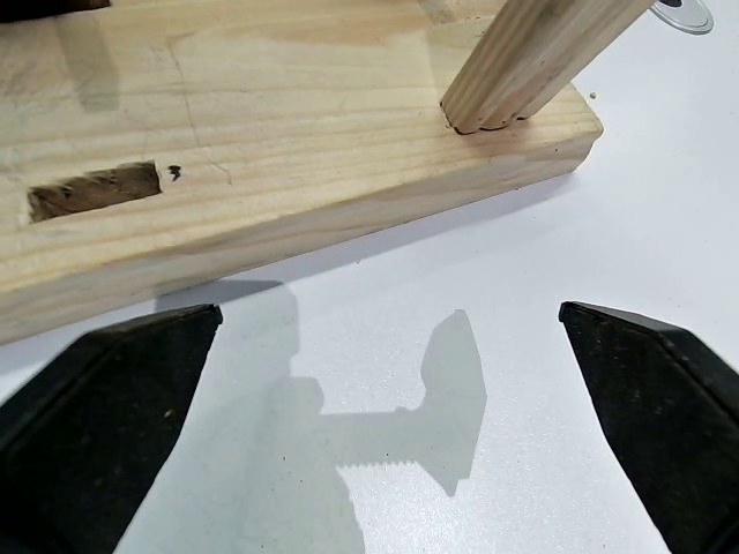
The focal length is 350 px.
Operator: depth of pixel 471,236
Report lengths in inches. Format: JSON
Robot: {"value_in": 6.1}
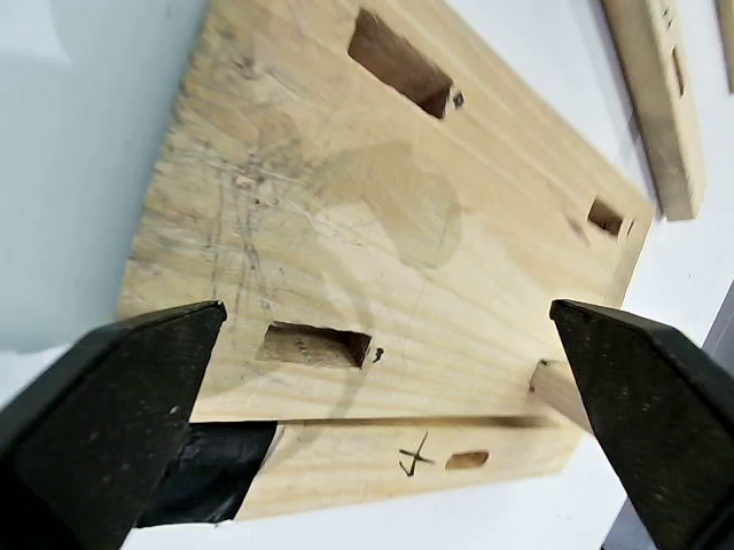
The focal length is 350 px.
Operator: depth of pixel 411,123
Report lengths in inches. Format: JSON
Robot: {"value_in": 4.6}
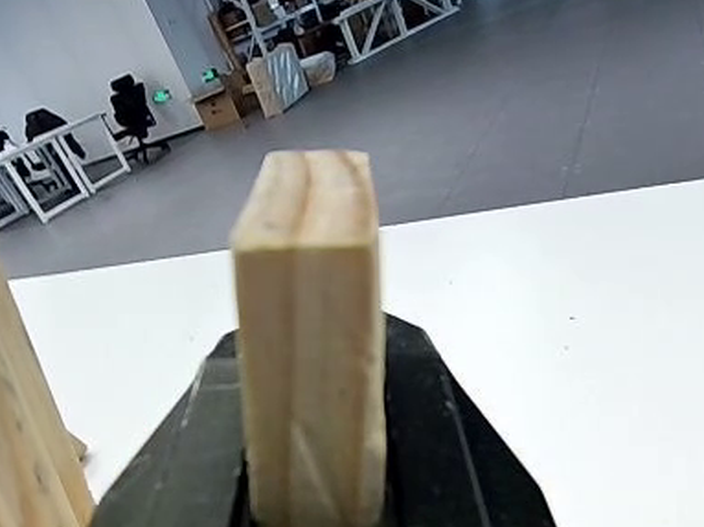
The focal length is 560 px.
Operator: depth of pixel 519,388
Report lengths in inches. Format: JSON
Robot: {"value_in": 9.5}
